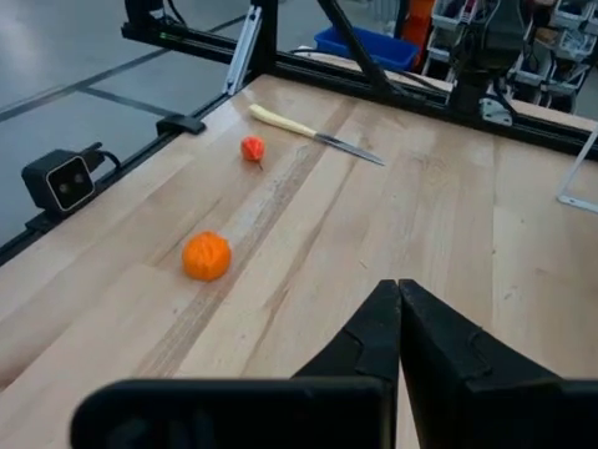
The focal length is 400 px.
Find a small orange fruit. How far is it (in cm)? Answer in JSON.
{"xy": [206, 251], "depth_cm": 35.0}
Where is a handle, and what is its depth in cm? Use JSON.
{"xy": [261, 112], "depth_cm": 58.3}
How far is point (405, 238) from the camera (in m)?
0.441
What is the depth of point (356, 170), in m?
0.529
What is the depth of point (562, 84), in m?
2.046
